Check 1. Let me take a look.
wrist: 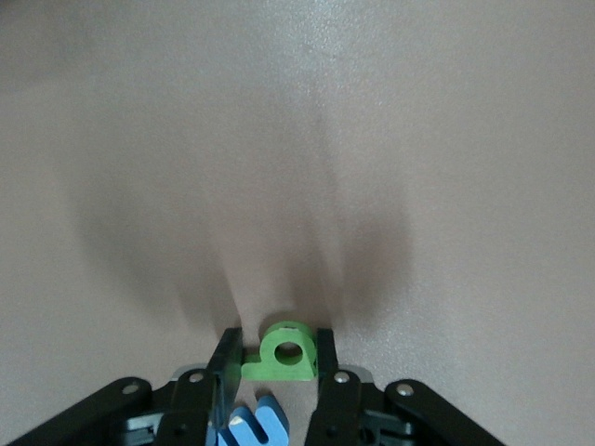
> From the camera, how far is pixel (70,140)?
approximately 14.9 cm
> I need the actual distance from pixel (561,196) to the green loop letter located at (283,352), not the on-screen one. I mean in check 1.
approximately 13.1 cm
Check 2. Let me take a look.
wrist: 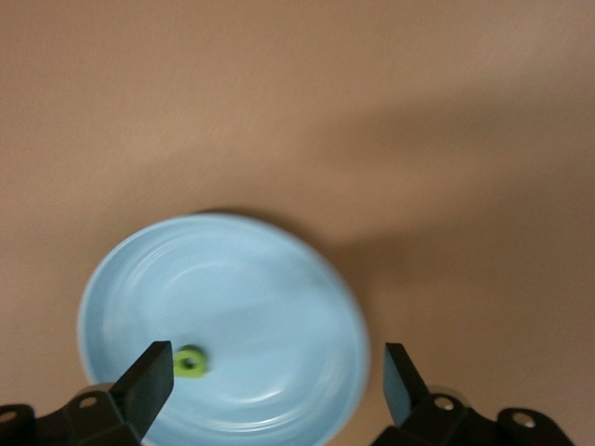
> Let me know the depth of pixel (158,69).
approximately 22.6 cm
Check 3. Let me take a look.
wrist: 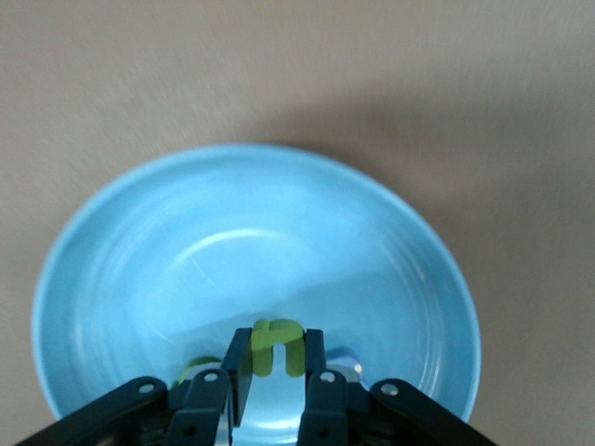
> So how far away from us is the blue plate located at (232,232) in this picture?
approximately 16.8 cm
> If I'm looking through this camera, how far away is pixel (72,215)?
approximately 17.4 cm
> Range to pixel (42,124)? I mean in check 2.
approximately 24.1 cm
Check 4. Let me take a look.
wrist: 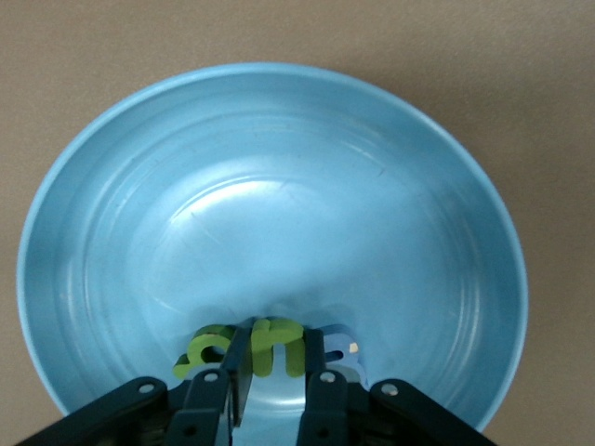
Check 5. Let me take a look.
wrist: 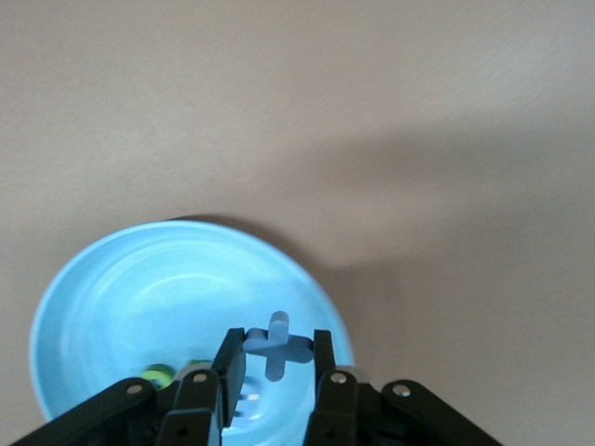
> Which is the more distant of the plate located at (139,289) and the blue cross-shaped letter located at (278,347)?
the plate
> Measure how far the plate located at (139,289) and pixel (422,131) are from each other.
approximately 20.3 cm
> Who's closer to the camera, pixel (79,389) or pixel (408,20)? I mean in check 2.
pixel (408,20)
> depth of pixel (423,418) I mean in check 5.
approximately 9.7 cm
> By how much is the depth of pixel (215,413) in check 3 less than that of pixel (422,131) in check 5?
12.1 cm
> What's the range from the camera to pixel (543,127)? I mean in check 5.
approximately 21.1 cm
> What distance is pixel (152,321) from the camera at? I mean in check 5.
approximately 23.8 cm
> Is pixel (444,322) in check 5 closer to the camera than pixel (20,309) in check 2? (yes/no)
yes
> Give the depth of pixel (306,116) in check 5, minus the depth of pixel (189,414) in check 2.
-6.8 cm
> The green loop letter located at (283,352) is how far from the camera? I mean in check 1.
approximately 15.8 cm
